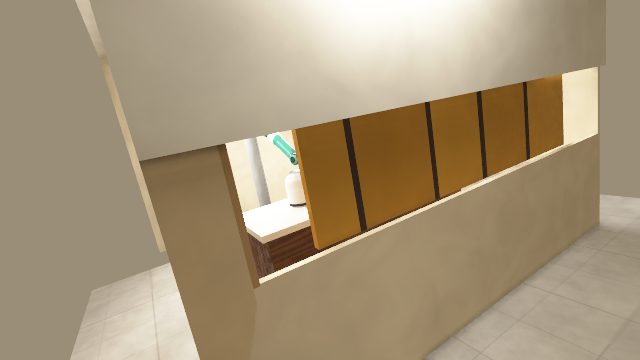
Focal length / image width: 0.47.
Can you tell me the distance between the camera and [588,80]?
2696mm

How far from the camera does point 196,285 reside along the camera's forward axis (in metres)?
1.118

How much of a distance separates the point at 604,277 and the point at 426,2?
7.374 ft

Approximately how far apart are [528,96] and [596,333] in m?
1.547

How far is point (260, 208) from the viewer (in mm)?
2270

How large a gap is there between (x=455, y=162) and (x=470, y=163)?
5.84 inches

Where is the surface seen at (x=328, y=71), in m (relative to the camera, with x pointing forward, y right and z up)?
(1.270, 0.035, 0.443)

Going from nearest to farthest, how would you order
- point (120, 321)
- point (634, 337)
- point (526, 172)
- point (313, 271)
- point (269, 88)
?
point (269, 88)
point (313, 271)
point (634, 337)
point (526, 172)
point (120, 321)

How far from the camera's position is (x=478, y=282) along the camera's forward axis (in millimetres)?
2009

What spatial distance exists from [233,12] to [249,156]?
2.008 m

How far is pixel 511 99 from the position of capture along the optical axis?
84.19 inches

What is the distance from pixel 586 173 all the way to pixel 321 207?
262.4 centimetres

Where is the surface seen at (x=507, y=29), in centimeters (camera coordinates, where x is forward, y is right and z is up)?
(186.4, 112.4, 90.2)

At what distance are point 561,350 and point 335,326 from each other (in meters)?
1.279

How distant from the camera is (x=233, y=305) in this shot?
1.194m

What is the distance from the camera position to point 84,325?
9.338 ft

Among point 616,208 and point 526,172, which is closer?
point 526,172

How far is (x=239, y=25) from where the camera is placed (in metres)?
1.077

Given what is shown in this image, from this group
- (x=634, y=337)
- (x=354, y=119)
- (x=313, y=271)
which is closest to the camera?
(x=313, y=271)

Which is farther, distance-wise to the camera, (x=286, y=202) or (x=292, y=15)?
(x=286, y=202)

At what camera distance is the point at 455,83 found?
1.670 meters

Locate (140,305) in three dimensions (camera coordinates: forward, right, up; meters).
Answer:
(3.017, -1.740, -1.217)

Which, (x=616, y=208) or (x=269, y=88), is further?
(x=616, y=208)
